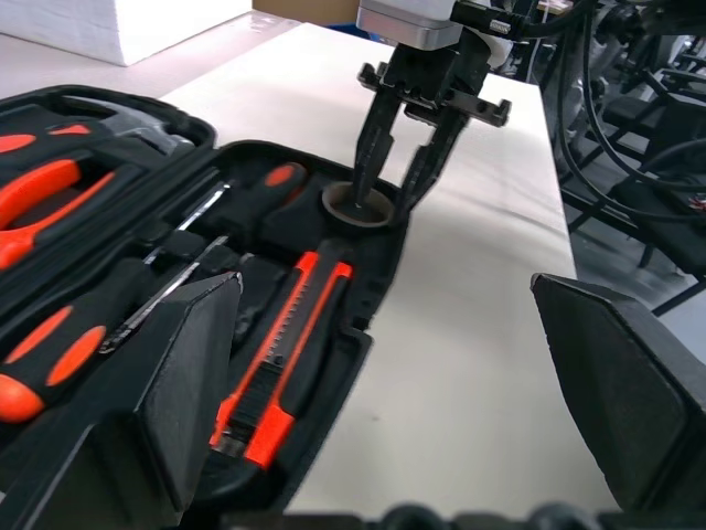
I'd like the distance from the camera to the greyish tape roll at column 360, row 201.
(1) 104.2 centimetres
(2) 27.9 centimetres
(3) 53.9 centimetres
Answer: 2
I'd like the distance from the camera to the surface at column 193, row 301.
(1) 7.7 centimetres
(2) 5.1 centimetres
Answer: 1
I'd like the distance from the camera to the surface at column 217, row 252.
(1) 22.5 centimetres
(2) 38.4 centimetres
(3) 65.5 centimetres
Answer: 1
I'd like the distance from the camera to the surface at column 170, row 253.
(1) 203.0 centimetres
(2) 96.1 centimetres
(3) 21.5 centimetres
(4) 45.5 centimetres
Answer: 3
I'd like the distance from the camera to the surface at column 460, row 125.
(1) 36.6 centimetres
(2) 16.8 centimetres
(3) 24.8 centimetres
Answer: 3
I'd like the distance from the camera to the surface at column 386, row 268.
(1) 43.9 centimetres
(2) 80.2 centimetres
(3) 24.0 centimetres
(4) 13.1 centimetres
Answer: 3
